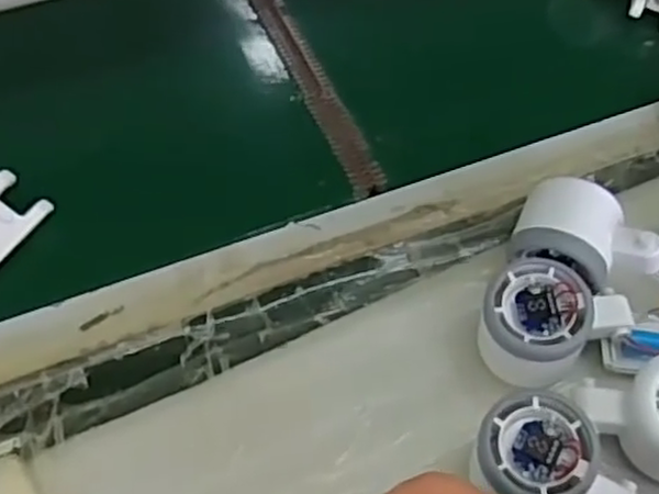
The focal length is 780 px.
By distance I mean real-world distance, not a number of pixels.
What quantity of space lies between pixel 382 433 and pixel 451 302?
9.0cm

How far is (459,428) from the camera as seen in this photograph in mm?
428

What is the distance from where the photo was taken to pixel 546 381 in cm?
43.0

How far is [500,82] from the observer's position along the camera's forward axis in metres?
0.750

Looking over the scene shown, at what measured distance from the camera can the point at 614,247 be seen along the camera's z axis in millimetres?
430

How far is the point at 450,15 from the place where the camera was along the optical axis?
2.521 ft

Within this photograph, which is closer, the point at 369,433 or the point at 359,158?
the point at 369,433

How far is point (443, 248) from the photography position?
494 millimetres

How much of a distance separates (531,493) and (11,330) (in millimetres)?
310

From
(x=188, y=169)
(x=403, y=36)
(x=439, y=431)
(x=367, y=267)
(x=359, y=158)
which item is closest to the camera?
(x=439, y=431)

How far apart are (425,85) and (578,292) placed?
0.435 m

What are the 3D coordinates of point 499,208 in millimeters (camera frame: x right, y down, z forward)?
(112, -26, 506)

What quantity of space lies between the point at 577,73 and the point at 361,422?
41.1 centimetres

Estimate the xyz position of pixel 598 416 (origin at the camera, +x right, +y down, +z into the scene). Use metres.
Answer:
(0.140, 0.088, 0.401)

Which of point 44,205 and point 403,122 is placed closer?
point 44,205

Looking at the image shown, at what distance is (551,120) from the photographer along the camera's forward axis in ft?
2.346

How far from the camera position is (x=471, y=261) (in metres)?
0.484

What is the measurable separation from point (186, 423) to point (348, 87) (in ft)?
1.663

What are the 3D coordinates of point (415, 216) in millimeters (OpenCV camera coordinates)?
(58, -20, 513)

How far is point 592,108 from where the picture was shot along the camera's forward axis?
680mm

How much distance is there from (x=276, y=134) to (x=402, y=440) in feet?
1.014

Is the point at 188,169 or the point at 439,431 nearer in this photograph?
the point at 439,431

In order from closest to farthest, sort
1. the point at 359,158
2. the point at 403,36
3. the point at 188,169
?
the point at 359,158, the point at 188,169, the point at 403,36
